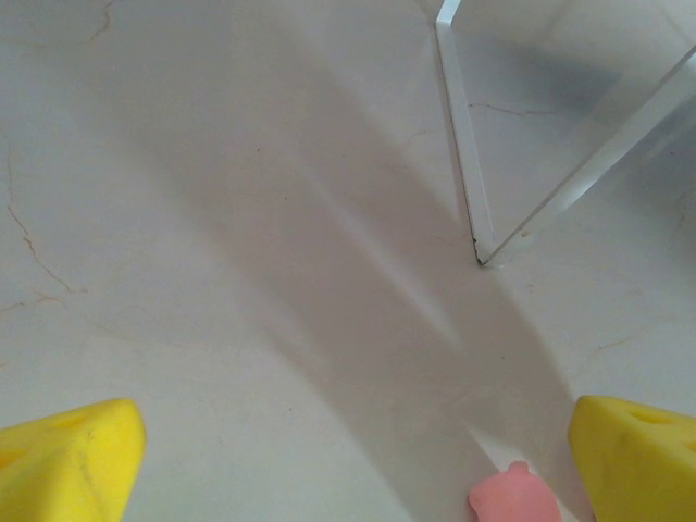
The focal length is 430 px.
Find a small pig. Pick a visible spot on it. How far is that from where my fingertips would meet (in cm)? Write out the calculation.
Where the fingertips would meet: at (355, 419), depth: about 9.4 cm
Small pig: at (513, 498), depth: about 14.6 cm
Forward = object depth - fingertip depth = 14.6 - 9.4 = 5.2 cm
Right of the fingertips: about 5.5 cm
Down from the fingertips: about 4.7 cm
Total distance = sqrt(forward^2 + right^2 + down^2) = sqrt(5.2^2 + 5.5^2 + 4.7^2) = 8.9 cm
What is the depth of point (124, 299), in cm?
16.9
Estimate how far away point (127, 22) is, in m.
0.238
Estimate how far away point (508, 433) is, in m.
0.182
